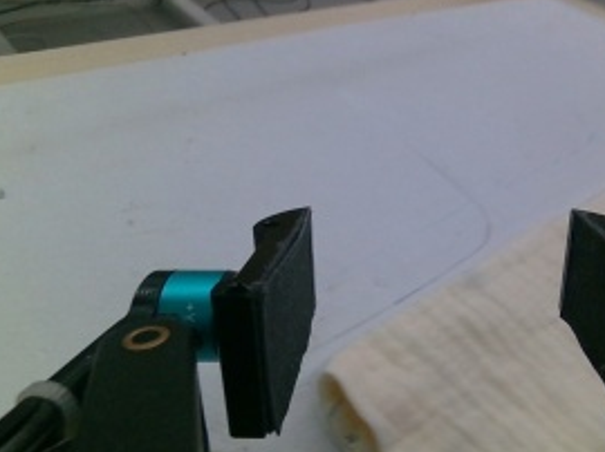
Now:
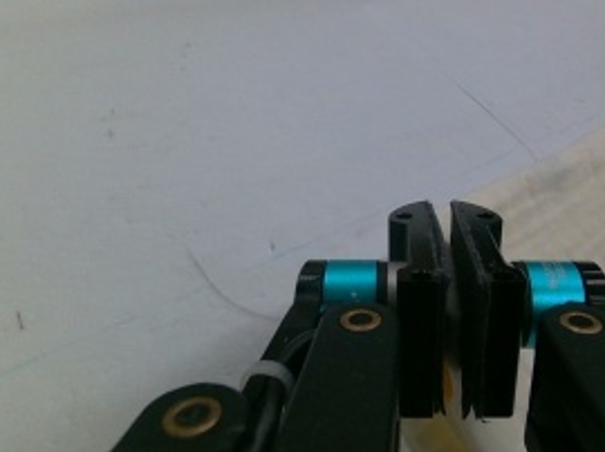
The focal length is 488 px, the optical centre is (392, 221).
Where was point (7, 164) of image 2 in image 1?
[53, 254]
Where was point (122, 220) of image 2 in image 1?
hidden
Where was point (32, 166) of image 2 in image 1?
[71, 254]
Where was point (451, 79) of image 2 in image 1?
[413, 148]
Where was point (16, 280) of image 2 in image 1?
[63, 345]
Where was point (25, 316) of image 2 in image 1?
hidden
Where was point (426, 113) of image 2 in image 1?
[390, 180]
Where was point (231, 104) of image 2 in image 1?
[226, 188]
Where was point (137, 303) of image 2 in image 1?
hidden
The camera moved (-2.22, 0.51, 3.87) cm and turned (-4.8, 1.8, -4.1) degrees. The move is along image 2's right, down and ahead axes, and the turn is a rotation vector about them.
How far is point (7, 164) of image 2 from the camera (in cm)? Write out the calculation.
In image 1: (53, 254)
Lens distortion: small
Without the rotation = (53, 254) rotated by (4.8, -1.8, 4.1) degrees = (30, 188)
Shift in y = 188 - 164 = 24 px
Pixels from centre = 188 - 221 = -33 px
Depth = (focal length * move down - pixels from centre * move ahead) / shift = (488 * 0.51 - (-33) * 3.87) / 24 = (248.88 - (-127.71)) / 24 = 376.59 / 24 = 15.7 cm
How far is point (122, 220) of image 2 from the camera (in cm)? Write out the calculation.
In image 1: hidden, so can't triangulate
Estimated depth: about 14.6 cm
